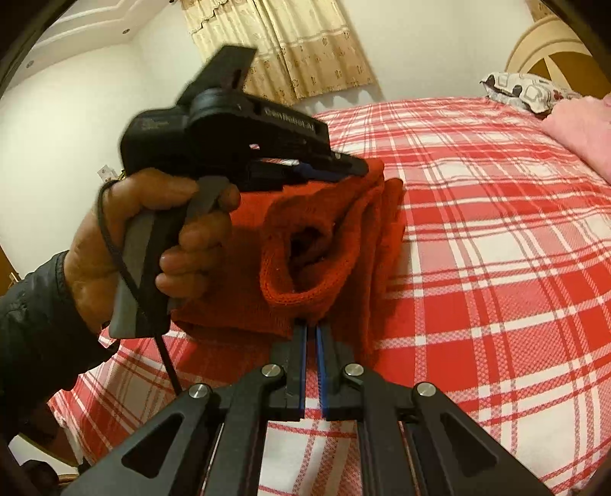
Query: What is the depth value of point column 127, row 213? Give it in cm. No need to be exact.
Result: approx. 9 cm
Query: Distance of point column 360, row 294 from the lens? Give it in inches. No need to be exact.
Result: approx. 6 in
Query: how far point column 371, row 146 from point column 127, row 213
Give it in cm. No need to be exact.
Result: approx. 46 cm
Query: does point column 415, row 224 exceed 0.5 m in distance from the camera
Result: no
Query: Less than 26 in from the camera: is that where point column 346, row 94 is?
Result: no
